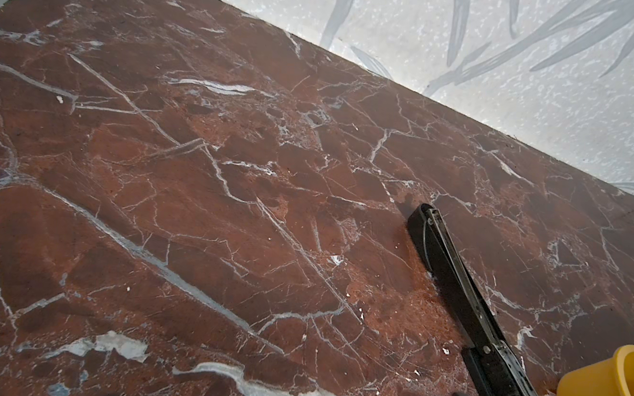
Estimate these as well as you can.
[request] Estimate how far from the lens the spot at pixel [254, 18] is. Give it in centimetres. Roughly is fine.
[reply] Close to 50 centimetres.
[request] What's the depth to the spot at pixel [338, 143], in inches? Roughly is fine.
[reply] Looks like 16 inches.
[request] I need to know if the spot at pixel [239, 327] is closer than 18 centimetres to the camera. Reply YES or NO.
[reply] NO
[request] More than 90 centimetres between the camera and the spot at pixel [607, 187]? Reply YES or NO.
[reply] NO
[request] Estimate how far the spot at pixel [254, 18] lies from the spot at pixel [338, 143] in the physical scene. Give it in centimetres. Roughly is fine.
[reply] I get 24 centimetres.
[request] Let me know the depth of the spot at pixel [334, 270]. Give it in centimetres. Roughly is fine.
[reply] Roughly 29 centimetres.
